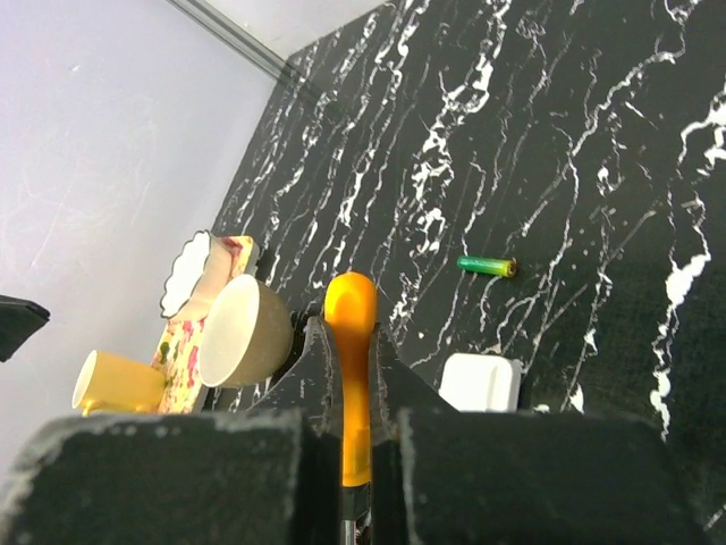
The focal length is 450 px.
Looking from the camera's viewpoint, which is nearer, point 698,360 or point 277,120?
point 698,360

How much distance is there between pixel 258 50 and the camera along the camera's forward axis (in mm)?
811

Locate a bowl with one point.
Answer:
(243,329)

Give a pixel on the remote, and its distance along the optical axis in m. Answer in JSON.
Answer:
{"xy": [482, 382], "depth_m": 0.263}

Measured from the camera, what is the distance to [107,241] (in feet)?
2.384

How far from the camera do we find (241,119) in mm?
822

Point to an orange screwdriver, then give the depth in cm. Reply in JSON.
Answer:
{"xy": [349, 342], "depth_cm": 13.0}

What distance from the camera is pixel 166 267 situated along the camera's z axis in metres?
0.781

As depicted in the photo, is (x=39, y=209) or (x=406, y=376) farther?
(x=39, y=209)

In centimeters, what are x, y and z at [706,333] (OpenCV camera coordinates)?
(15.8, 2.6, 20.5)

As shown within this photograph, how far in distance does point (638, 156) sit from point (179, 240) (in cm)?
72.4

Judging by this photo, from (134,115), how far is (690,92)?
755mm

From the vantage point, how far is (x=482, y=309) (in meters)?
0.302

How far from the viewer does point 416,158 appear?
418 mm

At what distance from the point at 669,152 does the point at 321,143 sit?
16.51 inches

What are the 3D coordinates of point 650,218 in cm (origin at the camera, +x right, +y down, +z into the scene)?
(15.6, -3.2, 24.2)

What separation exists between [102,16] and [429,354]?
2.419ft

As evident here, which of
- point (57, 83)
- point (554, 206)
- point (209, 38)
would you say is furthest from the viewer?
point (209, 38)

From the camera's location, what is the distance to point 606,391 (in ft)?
0.745

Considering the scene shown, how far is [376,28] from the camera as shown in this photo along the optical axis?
1.938ft
